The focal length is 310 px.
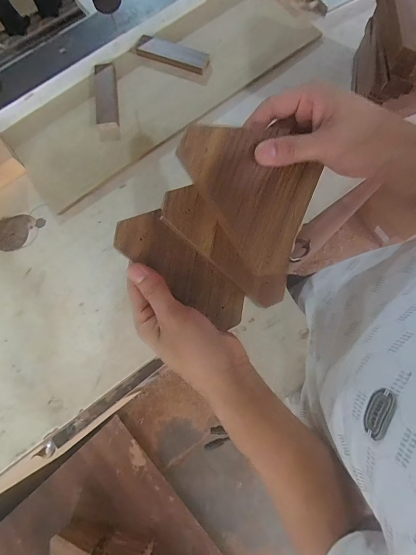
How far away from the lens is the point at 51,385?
1.288ft

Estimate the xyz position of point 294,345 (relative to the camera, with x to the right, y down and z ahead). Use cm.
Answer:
(11.1, 8.7, 39.3)

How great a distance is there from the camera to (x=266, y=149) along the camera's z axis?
262 millimetres

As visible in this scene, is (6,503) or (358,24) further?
(6,503)

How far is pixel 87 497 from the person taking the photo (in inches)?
43.67

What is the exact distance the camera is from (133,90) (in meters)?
0.471

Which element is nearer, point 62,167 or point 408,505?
point 408,505

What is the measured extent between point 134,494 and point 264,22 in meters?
1.399

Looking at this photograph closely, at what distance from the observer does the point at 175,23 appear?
0.500m

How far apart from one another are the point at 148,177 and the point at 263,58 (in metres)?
0.268

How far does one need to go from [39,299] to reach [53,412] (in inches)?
5.85

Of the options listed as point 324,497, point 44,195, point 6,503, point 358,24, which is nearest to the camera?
point 324,497

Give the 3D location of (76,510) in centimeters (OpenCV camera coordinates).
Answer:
(-47.0, 83.5, 109.6)

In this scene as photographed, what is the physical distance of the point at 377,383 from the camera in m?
0.207

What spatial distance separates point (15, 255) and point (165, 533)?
1.141 m

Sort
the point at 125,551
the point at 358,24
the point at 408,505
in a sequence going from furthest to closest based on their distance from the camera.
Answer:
the point at 125,551, the point at 358,24, the point at 408,505

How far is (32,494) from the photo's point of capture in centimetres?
111.3

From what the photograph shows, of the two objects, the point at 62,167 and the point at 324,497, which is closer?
the point at 324,497

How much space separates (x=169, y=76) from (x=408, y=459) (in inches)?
21.38

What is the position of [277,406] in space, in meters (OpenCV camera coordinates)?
(0.066, 0.122, 0.290)

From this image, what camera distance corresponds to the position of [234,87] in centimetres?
48.1

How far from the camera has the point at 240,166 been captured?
0.263m

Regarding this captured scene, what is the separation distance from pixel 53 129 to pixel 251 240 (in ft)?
1.245
